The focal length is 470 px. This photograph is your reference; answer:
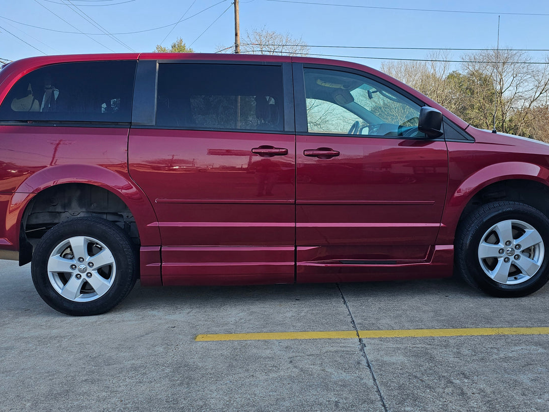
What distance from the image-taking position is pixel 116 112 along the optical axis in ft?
12.2

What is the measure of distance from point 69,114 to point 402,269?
292cm

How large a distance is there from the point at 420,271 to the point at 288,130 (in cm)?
158

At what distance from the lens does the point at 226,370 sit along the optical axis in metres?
2.65

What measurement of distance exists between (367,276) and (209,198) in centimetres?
142

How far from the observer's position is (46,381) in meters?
2.58

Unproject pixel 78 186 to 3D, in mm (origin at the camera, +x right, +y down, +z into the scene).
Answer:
(-1564, -160, 3797)

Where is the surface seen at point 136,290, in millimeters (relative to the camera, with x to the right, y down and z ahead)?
(-1279, 788, 4411)

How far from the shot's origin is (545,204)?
4.15 m

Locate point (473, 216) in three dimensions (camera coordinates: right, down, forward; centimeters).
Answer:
(164, 9, 387)

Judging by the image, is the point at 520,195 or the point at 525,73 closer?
the point at 520,195

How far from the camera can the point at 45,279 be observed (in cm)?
362

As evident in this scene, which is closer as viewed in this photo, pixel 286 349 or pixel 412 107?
pixel 286 349

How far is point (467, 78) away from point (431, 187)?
3813 cm

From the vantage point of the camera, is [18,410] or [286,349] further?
[286,349]

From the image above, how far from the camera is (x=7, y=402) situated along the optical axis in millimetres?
2363

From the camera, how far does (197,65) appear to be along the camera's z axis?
3854 mm

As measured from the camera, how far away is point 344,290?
13.9 feet

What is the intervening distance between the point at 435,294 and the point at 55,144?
10.9ft

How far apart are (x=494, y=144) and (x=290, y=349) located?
239 cm

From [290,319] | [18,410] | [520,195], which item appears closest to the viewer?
[18,410]

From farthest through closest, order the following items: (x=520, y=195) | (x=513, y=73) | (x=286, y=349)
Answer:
(x=513, y=73) > (x=520, y=195) > (x=286, y=349)

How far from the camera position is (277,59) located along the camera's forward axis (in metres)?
3.91
